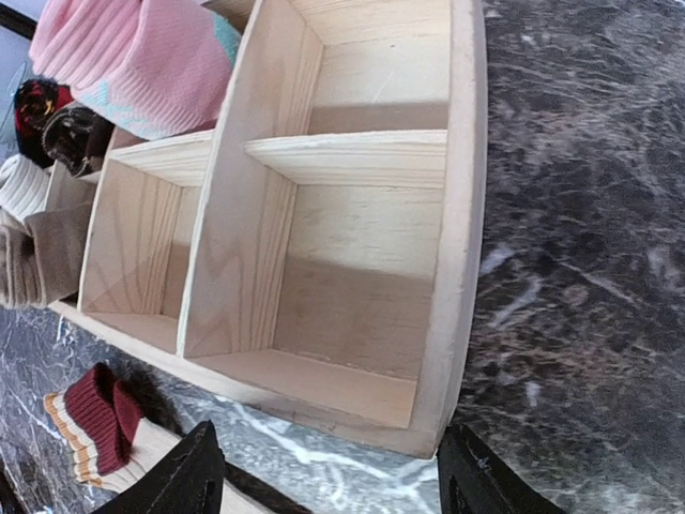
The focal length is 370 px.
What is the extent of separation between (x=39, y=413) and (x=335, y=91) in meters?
0.385

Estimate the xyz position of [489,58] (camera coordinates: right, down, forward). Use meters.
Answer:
(0.066, -0.084, 0.129)

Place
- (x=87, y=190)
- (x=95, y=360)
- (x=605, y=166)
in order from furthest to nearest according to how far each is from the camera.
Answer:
(x=95, y=360) → (x=87, y=190) → (x=605, y=166)

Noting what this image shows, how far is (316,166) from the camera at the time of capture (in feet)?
0.410

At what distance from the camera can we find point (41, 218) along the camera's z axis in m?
0.141

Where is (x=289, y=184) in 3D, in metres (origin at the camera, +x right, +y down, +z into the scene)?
(-0.017, -0.029, 0.144)

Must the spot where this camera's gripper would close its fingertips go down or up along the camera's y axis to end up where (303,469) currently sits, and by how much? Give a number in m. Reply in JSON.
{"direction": "down", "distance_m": 0.038}

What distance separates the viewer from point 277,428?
14.6cm

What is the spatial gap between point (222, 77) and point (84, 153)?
8.6 centimetres

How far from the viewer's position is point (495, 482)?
0.062 metres

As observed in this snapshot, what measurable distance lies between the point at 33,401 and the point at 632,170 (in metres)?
0.479

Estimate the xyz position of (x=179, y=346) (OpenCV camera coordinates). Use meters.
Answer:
(-0.048, 0.028, 0.107)

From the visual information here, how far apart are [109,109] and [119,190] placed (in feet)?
0.154

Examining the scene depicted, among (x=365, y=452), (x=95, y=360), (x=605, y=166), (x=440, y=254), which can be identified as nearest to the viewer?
(x=440, y=254)

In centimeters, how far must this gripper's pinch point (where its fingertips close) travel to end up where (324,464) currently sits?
5.3

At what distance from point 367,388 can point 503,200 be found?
0.080 meters

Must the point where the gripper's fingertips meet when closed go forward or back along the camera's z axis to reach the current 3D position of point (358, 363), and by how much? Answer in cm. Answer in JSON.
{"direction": "forward", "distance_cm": 3.7}

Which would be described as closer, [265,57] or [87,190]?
[265,57]

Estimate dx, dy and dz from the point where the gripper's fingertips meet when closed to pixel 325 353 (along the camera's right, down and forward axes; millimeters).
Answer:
(-3, -16, 42)

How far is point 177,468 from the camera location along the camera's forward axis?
0.219ft

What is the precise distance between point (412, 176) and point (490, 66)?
2.59 inches

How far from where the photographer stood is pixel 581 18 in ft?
0.369

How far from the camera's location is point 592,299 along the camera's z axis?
10.3cm

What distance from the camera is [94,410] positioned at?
0.178m

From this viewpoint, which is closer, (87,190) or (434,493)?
(434,493)

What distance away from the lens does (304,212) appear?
5.78 inches

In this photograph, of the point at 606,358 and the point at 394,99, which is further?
the point at 394,99
